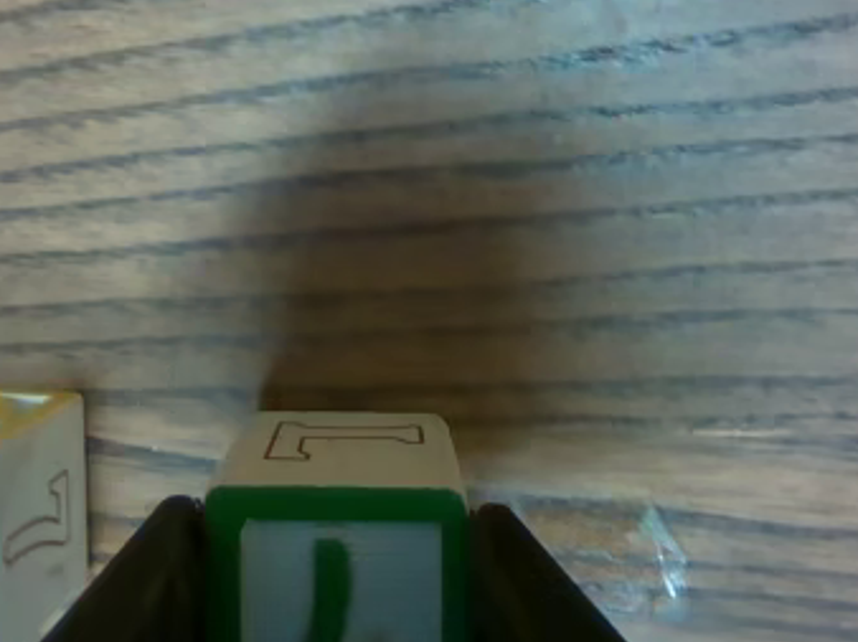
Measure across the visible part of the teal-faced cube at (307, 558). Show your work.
Physical size ≈ 2.6 cm
Opposite edges: (211, 558), (465, 558)
Size in the image = 465 - 211 = 254 px
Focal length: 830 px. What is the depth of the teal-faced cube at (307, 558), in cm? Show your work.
Distance = focal length · physical size / size in the image = 830 · 2.6 / 254 = 8.5 cm
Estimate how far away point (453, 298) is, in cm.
11.9
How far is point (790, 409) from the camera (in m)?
0.114
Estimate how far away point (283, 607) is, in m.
0.082
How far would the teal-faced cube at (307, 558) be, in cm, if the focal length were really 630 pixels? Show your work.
Distance = focal length · physical size / size in the image = 630 · 2.6 / 254 = 6.4 cm
